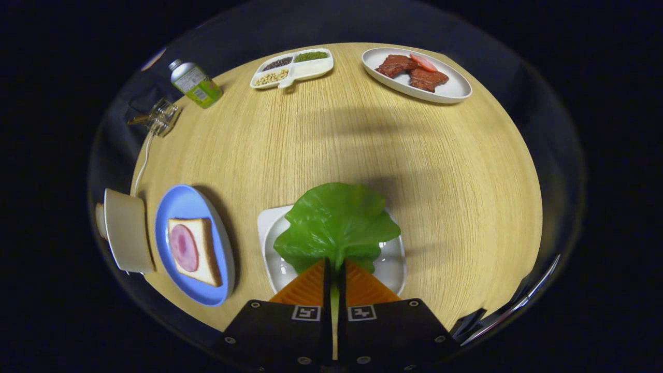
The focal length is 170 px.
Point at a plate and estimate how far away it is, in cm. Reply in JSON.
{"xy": [454, 91], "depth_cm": 19.1}
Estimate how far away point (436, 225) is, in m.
0.16
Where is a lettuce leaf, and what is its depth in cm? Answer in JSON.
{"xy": [321, 227], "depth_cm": 15.2}
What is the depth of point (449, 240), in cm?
15.6
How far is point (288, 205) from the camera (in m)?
0.18
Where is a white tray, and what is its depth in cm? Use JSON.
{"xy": [304, 70], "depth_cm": 23.5}
